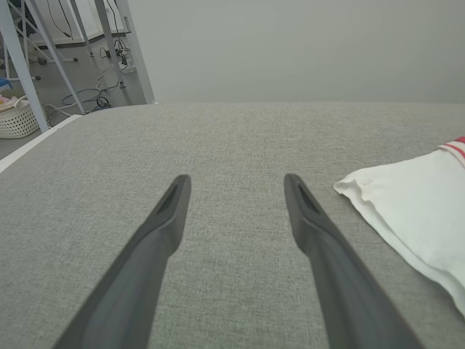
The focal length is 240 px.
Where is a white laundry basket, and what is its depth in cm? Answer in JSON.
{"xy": [11, 122], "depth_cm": 102.2}
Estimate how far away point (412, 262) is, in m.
0.144
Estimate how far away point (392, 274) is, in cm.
14.2
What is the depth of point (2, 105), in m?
0.990
